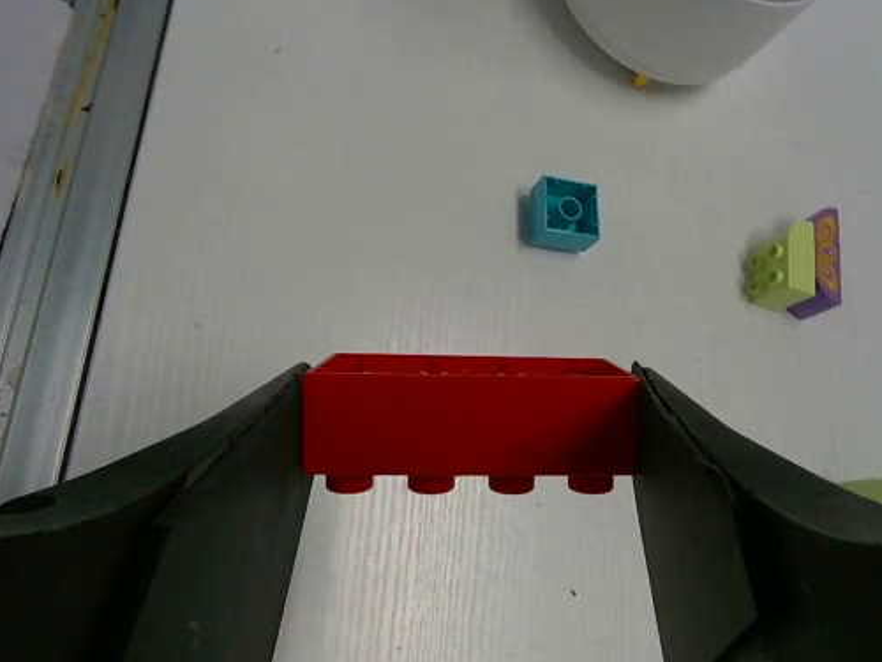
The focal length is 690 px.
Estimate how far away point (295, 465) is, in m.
0.128
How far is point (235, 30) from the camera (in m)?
0.346
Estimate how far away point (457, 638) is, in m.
0.295
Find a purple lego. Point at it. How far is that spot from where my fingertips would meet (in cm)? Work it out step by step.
Where the fingertips would meet: pixel (475, 384), depth ≈ 14.9 cm
Purple lego: pixel (828, 230), depth ≈ 40.8 cm
Forward = object depth - fingertip depth = 40.8 - 14.9 = 25.9 cm
Right of the fingertips ≈ 19.8 cm
Down from the fingertips ≈ -6.2 cm
Straight-line distance = sqrt(forward^2 + right^2 + down^2) = sqrt(25.9^2 + 19.8^2 + (-6.2)^2) = 33.2 cm
